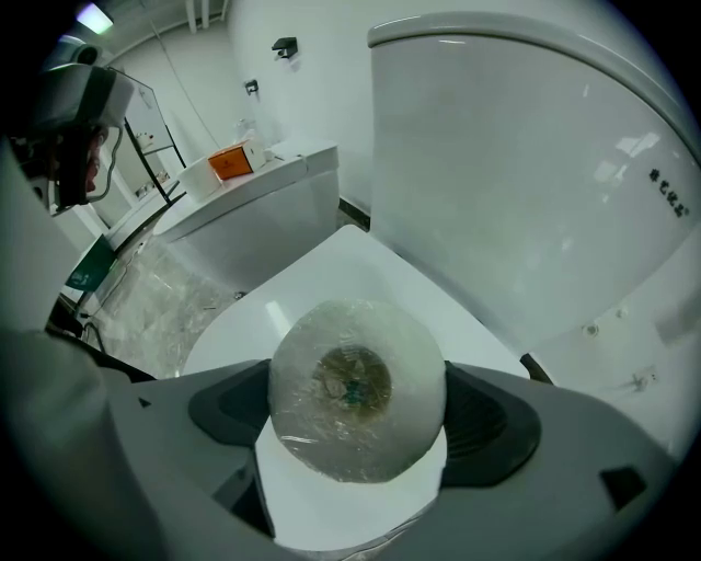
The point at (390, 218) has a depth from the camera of 26.3 centimetres.
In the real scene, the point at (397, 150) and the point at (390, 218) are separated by 10.8 centimetres, point to point.
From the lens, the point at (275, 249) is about 58.3 centimetres away.
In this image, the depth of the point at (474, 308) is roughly 21.0 centimetres.
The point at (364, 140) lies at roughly 60.5 centimetres from the camera.
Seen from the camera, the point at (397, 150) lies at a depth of 17.4 centimetres.
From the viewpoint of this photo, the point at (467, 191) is 13.8 centimetres away.
